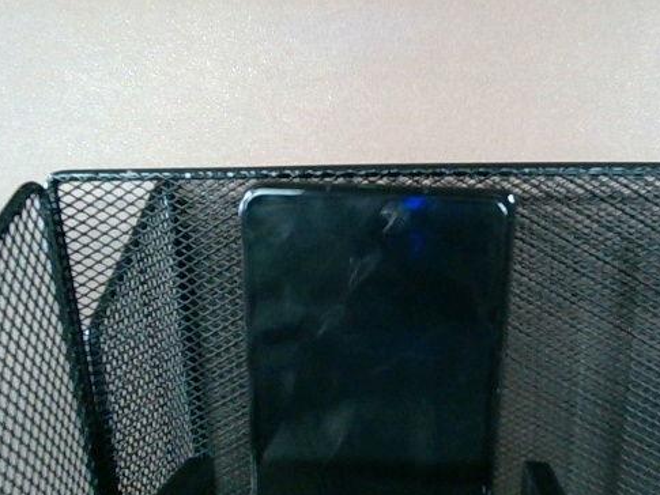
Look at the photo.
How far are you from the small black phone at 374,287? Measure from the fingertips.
6.5 centimeters.
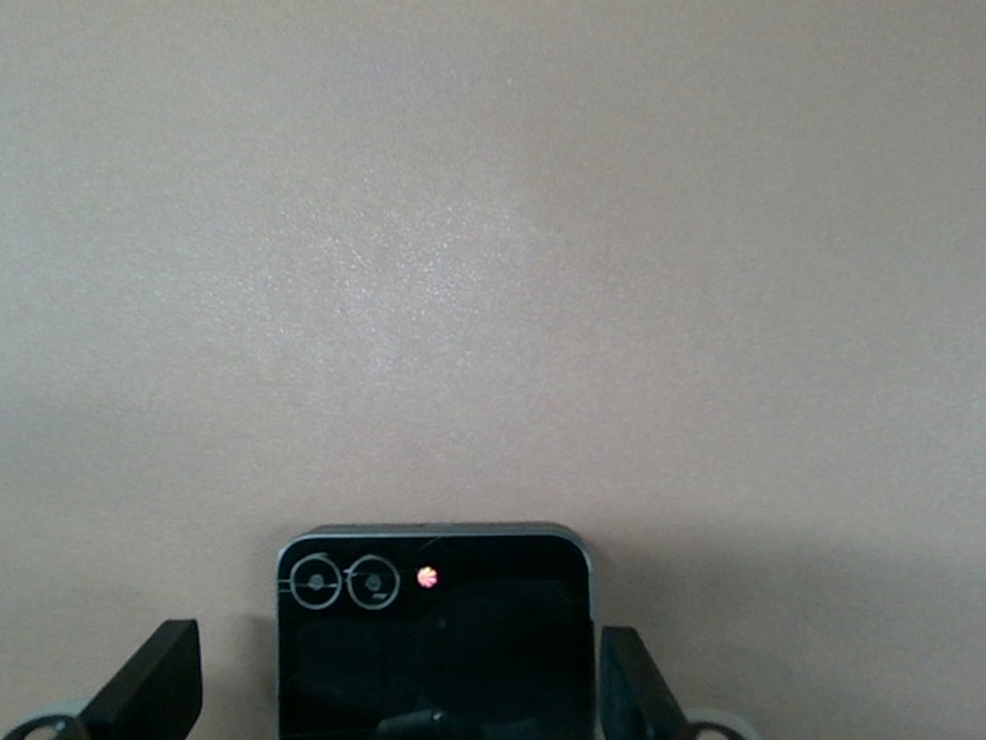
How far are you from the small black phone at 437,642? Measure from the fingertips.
1.2 centimeters.
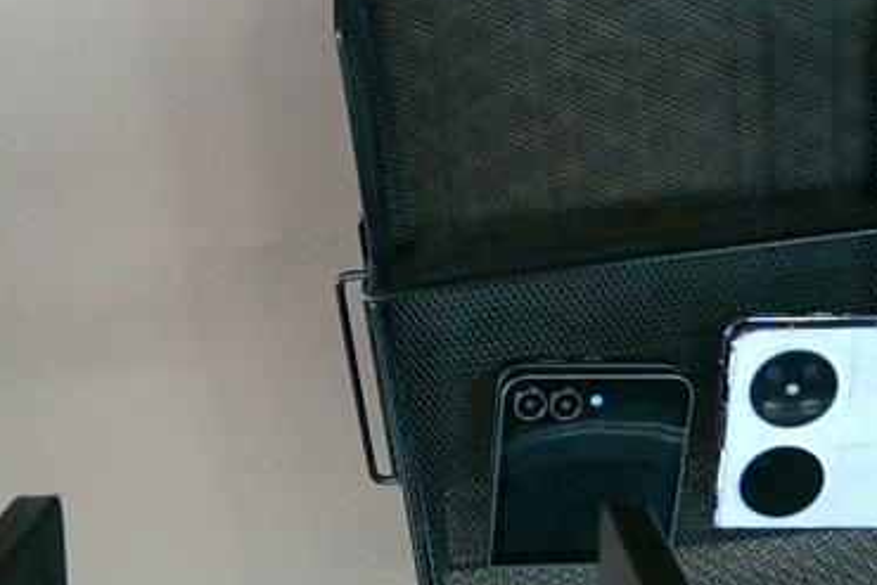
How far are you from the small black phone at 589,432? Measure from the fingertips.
19.1 centimeters.
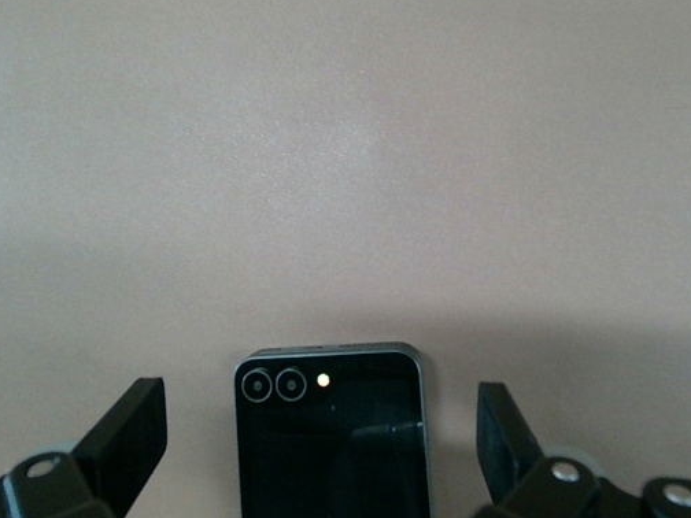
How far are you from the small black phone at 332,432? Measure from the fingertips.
4.4 centimeters.
